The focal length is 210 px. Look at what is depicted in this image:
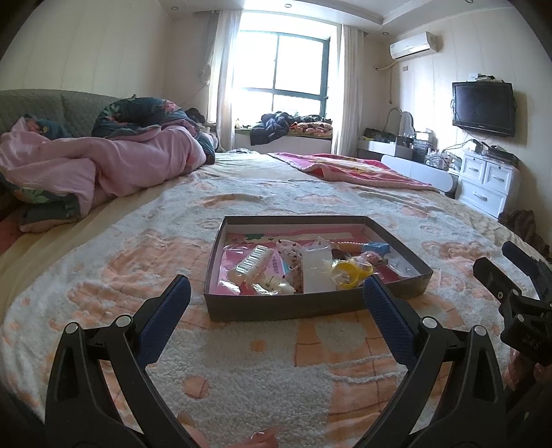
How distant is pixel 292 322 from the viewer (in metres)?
0.21

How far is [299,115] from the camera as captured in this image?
118.46 inches

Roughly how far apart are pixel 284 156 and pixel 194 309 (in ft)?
4.77

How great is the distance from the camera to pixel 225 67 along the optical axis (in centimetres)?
213.4

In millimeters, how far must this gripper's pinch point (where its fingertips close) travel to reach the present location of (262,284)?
106

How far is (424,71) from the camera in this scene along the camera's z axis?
5.464ft

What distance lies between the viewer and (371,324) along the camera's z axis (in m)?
0.20

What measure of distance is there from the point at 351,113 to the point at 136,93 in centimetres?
278.7

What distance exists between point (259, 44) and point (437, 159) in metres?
3.13

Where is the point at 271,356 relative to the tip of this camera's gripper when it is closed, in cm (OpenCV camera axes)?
(-0.3, 9.1, 3.5)

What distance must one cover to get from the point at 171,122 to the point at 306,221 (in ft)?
3.22

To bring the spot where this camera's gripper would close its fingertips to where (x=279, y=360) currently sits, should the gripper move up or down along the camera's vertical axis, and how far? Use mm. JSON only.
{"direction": "down", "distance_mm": 93}

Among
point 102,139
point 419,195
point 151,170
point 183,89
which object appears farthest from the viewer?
point 183,89

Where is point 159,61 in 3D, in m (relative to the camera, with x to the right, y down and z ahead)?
(-1.560, -2.140, 1.955)

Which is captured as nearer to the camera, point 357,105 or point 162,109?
point 162,109

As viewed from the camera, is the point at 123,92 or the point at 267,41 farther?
the point at 267,41

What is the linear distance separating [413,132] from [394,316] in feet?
9.56

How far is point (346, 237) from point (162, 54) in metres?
3.25

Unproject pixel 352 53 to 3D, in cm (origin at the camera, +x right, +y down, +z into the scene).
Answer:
(111.5, -241.6, 224.0)

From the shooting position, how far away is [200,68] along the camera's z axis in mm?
2210

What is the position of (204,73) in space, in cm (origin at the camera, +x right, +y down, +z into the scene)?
(-93.6, -192.4, 219.6)

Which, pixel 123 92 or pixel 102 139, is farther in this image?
pixel 123 92

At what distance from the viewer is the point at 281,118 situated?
2735 mm

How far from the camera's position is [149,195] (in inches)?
23.41

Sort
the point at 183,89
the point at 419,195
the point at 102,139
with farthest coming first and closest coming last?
the point at 183,89
the point at 419,195
the point at 102,139

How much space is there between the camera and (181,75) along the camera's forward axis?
2.22 m

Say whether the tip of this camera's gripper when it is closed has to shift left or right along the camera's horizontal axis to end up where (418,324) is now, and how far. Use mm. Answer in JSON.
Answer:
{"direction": "right", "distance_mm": 55}
